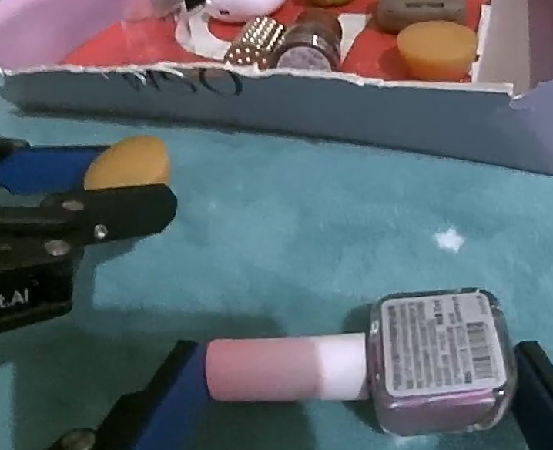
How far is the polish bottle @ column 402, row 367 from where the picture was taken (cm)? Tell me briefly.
Close to 9.9 cm.
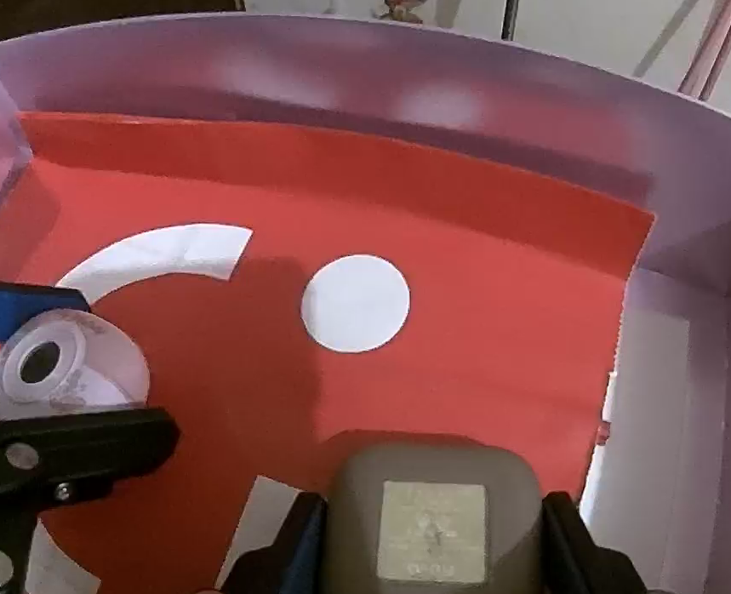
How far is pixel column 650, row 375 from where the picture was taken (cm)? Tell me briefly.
Close to 13.7 cm.
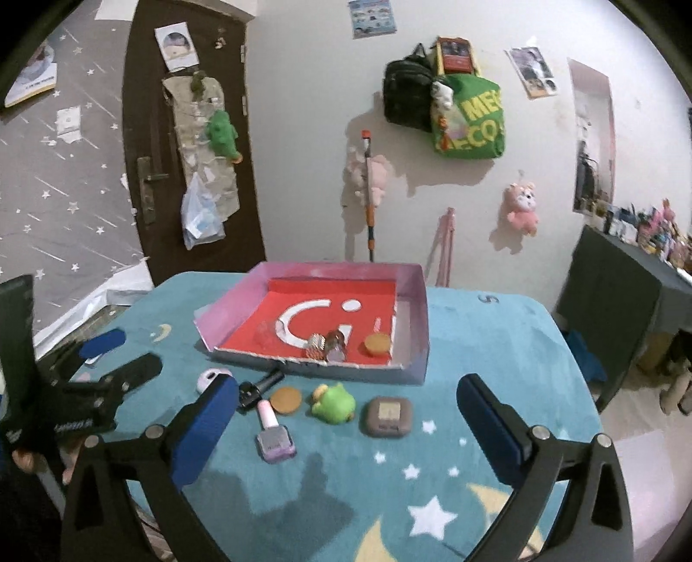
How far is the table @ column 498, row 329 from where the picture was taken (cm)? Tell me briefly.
Close to 38.2 cm.
